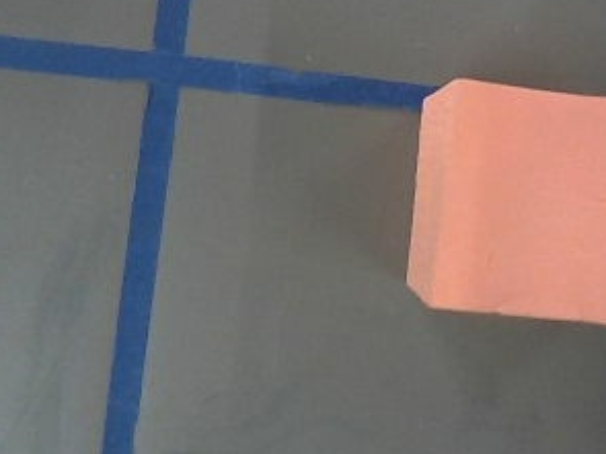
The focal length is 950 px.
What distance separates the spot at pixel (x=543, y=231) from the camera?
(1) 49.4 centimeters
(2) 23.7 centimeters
(2)

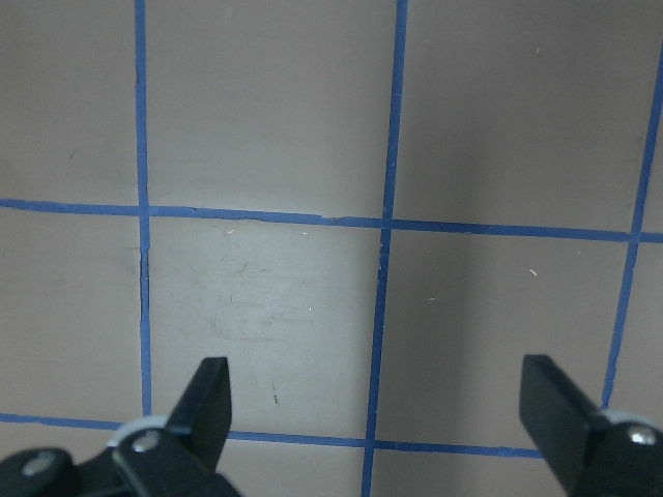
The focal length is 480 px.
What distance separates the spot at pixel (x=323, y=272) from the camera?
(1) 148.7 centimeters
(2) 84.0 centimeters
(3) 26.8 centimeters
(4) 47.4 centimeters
(4)

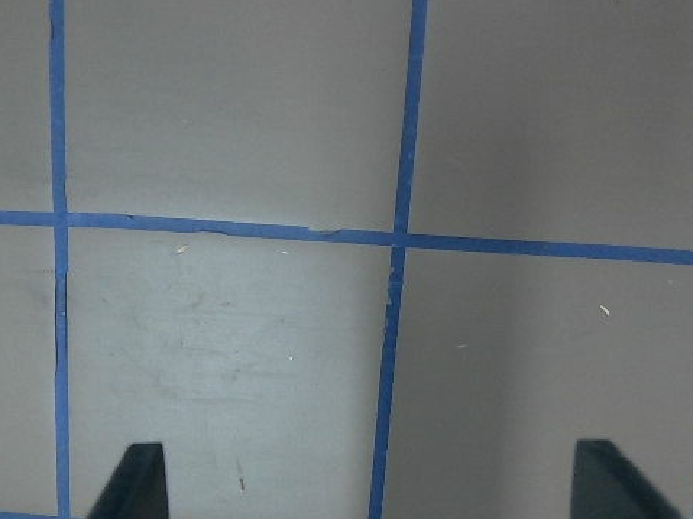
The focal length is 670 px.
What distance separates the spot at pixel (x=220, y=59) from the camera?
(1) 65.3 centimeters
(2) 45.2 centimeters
(2)

